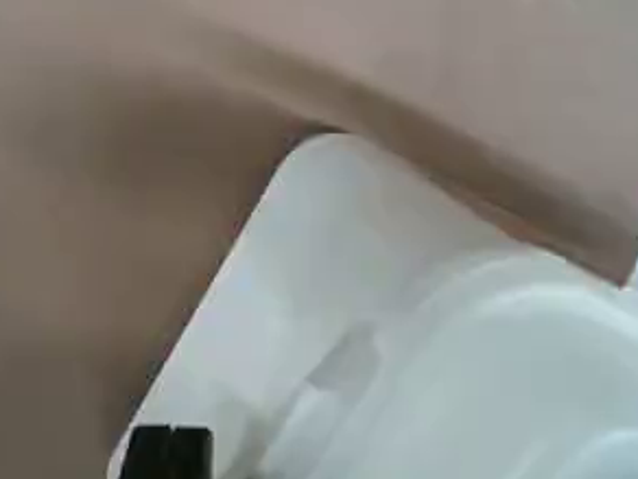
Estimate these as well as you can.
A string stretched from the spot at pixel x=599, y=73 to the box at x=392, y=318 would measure 5.7 in.
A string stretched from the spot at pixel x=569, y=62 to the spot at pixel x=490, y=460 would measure 6.2 in.
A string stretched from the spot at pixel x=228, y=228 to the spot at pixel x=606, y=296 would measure 4.9 in.
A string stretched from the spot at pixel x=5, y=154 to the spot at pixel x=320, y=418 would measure 4.8 in.
